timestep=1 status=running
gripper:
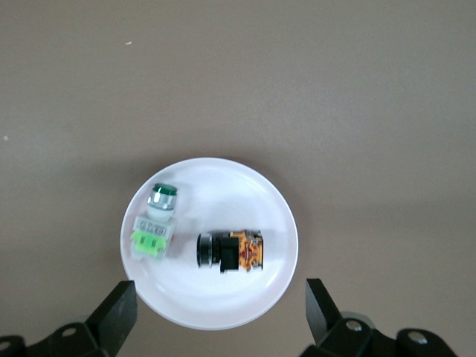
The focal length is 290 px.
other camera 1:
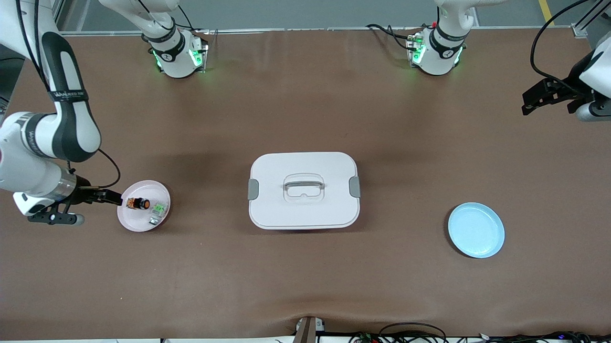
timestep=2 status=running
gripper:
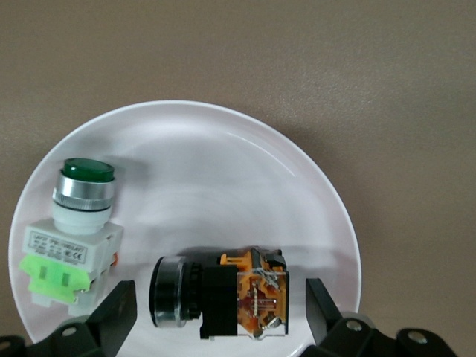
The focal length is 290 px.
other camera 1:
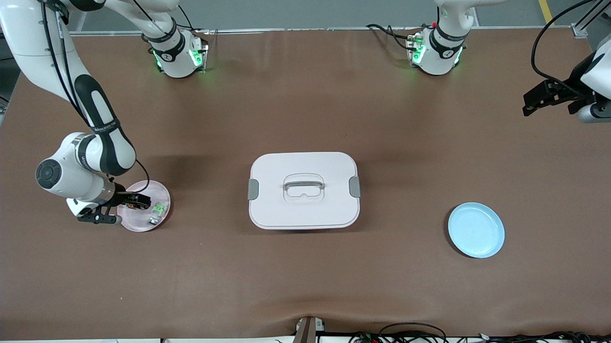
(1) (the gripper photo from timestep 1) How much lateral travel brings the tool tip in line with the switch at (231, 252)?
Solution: Just about 4 mm to the right.
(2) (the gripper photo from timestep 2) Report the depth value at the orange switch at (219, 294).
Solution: Somewhere near 138 mm.
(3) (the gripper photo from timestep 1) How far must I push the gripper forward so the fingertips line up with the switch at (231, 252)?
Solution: Something like 121 mm.
